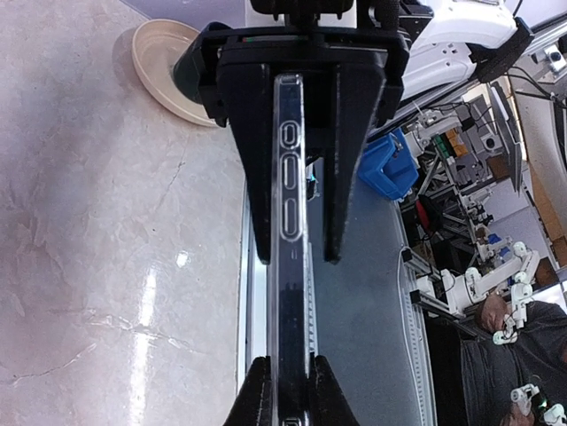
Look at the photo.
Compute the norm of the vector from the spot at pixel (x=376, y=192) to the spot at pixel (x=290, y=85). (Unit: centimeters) Straight line: 74.2 cm.
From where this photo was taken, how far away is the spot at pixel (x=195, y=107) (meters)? Its depth is about 0.389 m.
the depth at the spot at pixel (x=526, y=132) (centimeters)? Looks like 373.3 cm.
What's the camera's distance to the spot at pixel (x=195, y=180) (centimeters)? Somewhere near 34.9 cm.
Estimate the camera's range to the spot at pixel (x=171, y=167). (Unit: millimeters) Somewhere near 328 mm.
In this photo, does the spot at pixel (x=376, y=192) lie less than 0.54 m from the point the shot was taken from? No.
